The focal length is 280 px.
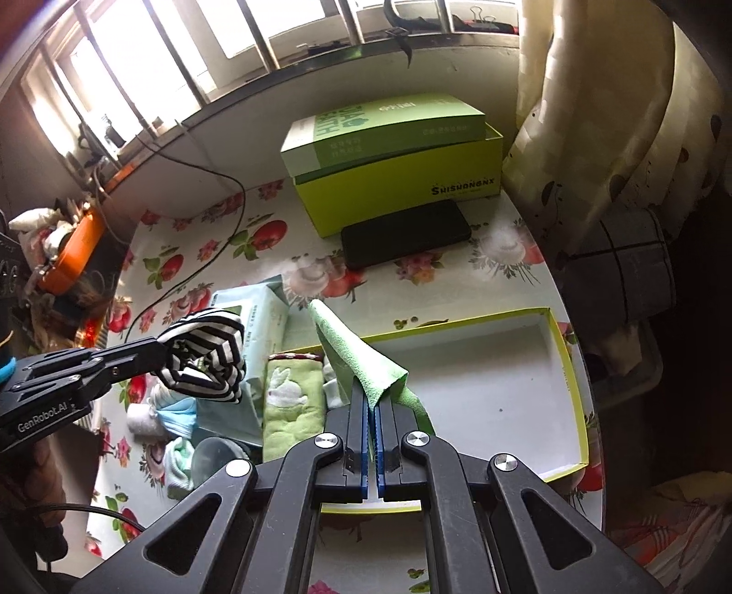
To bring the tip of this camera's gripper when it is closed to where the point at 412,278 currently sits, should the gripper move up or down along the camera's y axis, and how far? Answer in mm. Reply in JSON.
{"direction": "up", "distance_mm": 73}

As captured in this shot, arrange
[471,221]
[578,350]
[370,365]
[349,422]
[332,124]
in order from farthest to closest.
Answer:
[471,221]
[332,124]
[578,350]
[370,365]
[349,422]

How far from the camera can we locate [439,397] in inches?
9.58

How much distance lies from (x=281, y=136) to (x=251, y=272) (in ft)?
0.828

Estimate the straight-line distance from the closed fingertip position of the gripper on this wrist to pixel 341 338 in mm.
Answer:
27

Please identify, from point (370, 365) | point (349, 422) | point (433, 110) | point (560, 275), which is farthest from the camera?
point (560, 275)

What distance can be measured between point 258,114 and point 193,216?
0.306 m

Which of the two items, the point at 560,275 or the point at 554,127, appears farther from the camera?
the point at 560,275

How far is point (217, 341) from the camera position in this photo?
0.176 m

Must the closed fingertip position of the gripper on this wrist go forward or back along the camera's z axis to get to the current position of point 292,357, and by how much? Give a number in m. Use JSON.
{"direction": "forward", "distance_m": 0.125}

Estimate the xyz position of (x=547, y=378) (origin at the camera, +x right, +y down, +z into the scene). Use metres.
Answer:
(0.171, 0.064, 0.219)

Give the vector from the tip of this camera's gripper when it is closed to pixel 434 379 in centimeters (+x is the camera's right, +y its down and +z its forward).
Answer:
(6.4, 2.8, 12.4)

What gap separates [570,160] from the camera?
266mm

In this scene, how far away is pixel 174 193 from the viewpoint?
47.9 cm

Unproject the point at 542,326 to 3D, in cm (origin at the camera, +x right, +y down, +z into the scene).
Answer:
(17.4, 1.6, 23.7)

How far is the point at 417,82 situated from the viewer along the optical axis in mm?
333

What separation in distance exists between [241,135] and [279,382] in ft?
1.429

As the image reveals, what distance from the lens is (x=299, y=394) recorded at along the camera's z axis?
0.240 metres

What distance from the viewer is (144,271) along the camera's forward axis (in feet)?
1.552

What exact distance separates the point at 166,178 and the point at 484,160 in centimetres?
60.2

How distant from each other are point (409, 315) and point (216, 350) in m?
0.195

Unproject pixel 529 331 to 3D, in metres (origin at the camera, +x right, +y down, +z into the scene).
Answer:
(0.162, 0.021, 0.244)

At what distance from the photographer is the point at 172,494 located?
0.680ft

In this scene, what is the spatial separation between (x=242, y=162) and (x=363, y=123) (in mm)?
300

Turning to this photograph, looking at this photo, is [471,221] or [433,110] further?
[471,221]

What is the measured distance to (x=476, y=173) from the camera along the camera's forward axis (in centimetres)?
32.5
